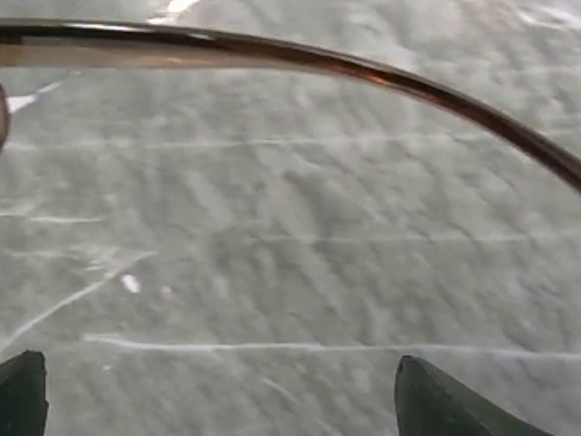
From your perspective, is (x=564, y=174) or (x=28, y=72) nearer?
(x=564, y=174)

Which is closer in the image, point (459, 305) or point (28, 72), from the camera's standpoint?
point (459, 305)

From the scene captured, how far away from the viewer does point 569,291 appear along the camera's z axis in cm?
23.5

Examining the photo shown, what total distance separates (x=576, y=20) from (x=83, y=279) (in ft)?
0.658

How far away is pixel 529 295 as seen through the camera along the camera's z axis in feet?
0.780

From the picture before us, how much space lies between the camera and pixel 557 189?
0.766 feet

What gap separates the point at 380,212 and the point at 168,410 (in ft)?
0.383

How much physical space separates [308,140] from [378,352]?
0.081 m

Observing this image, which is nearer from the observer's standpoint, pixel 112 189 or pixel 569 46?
pixel 569 46

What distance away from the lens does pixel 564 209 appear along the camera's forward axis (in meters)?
0.233

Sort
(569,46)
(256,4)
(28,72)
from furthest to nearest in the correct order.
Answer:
1. (28,72)
2. (256,4)
3. (569,46)

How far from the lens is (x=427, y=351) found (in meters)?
0.247

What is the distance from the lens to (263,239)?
10.15 inches

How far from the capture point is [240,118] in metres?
0.256

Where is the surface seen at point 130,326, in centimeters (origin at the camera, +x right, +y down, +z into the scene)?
(-6.5, 4.4, 27.4)

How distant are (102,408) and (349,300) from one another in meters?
0.116

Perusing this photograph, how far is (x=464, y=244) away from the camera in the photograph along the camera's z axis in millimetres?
241

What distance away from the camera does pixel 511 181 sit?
23.6 cm

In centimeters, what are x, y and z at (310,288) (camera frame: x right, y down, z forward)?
(0.7, 2.6, 25.5)

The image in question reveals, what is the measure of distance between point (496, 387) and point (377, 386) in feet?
0.136

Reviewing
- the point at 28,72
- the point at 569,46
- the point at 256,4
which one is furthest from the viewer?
the point at 28,72

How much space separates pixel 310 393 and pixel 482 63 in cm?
13.0

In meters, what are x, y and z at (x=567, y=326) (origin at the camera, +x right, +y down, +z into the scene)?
(0.093, 0.037, 0.235)
